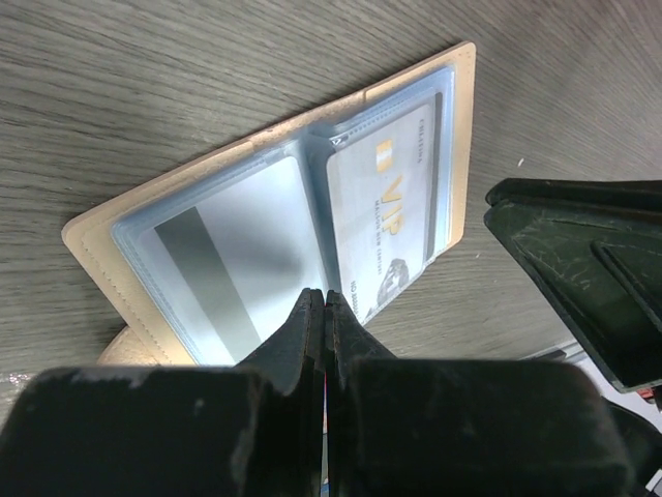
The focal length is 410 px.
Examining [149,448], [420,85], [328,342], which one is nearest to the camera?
[149,448]

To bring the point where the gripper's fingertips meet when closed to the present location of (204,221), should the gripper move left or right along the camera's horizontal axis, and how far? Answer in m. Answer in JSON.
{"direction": "left", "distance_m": 0.035}

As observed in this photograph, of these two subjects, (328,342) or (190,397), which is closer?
(190,397)

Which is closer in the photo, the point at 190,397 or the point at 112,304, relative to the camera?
the point at 190,397

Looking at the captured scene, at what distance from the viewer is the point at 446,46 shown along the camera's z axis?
157mm

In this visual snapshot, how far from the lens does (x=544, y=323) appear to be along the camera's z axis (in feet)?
1.423

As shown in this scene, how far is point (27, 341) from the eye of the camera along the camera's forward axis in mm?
115

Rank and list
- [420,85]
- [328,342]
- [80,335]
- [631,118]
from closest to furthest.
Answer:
[328,342] < [80,335] < [420,85] < [631,118]

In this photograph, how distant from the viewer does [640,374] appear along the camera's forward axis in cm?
14.1

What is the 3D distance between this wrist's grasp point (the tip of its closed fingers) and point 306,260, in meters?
0.017

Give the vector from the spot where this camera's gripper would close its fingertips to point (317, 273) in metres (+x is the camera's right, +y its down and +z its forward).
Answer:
(-0.003, -0.009, 0.012)

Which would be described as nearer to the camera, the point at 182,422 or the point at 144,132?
the point at 182,422

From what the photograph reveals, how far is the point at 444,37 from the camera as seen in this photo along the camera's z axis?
154 millimetres

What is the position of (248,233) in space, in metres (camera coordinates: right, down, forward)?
(-0.027, -0.006, 0.133)

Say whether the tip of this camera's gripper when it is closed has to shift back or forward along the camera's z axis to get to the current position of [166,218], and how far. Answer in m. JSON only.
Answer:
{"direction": "back", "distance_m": 0.035}

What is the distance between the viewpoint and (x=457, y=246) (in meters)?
0.238

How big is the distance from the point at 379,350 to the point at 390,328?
0.152 m

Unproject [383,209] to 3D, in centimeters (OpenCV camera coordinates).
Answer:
(2.0, -1.6, 15.9)

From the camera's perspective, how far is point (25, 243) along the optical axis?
0.339 feet

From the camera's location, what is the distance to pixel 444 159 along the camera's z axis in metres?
0.176

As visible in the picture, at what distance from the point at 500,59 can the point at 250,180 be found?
0.131 meters

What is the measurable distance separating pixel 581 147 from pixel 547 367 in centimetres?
29.7

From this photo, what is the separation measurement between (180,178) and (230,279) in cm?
3.8

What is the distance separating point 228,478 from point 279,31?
0.387 ft

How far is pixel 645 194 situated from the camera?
0.142 metres

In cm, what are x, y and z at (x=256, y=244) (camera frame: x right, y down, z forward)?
(-2.6, -0.2, 13.7)

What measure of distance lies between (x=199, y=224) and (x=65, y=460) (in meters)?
0.097
